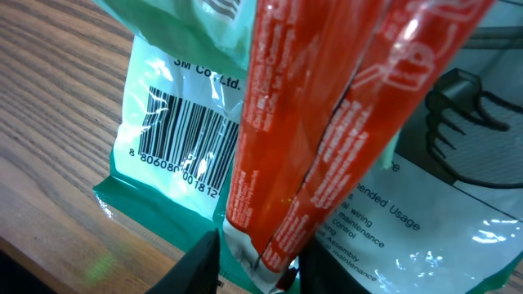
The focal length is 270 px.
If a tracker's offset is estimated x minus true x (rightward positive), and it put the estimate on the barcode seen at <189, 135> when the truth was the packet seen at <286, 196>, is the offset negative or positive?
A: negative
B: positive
A
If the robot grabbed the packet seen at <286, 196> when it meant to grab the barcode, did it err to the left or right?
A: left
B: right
B
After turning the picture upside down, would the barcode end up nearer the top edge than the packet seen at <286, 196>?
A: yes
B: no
B
